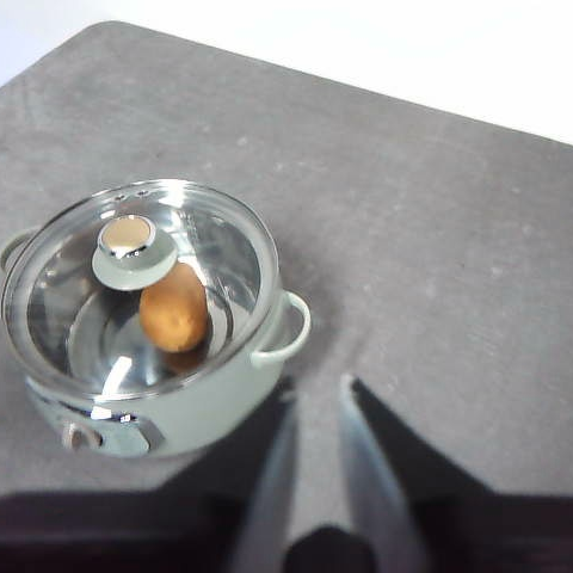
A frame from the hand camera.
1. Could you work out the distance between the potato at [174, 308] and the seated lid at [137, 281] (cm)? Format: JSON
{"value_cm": 6.5}
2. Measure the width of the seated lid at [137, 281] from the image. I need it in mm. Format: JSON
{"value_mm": 236}
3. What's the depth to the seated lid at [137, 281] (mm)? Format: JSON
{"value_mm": 439}
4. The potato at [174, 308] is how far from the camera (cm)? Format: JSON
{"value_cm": 49.7}
